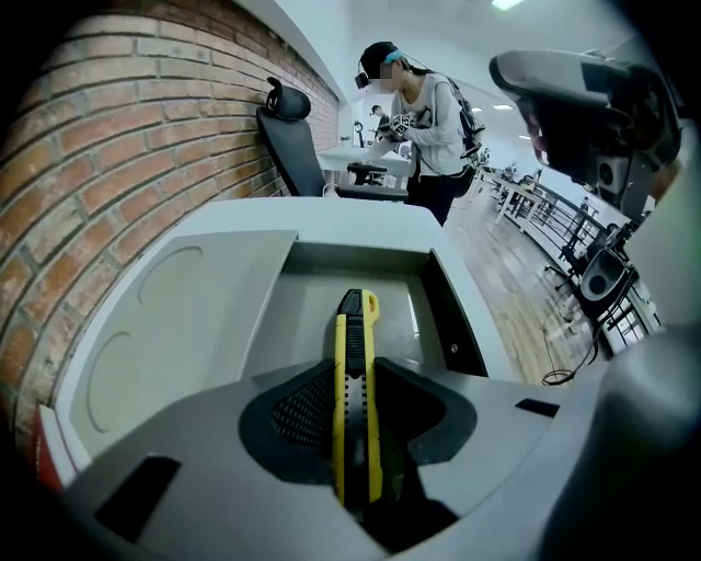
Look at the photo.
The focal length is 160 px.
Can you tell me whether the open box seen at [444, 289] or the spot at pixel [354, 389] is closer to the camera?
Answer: spot at pixel [354, 389]
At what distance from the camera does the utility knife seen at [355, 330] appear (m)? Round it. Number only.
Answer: 0.11
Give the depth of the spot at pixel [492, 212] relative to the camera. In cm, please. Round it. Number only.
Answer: 276
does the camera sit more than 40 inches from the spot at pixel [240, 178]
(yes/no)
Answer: no
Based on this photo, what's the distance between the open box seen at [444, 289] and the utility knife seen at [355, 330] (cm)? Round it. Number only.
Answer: 9
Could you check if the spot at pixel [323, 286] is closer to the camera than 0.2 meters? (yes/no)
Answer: yes
